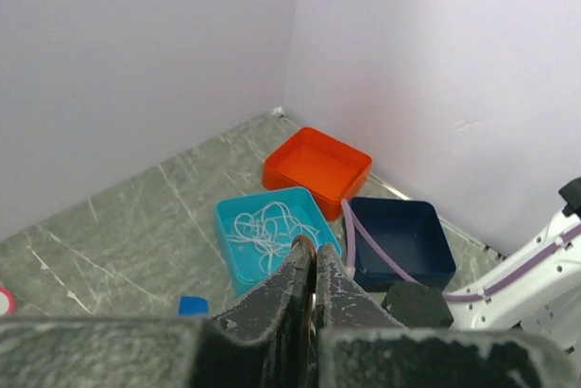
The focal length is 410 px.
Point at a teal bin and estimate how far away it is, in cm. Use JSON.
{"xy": [252, 217], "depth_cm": 78.3}
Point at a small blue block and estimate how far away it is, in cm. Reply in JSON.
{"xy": [194, 305], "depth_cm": 62.4}
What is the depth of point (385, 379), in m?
0.032
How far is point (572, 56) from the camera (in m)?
0.653
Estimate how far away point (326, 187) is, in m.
0.900
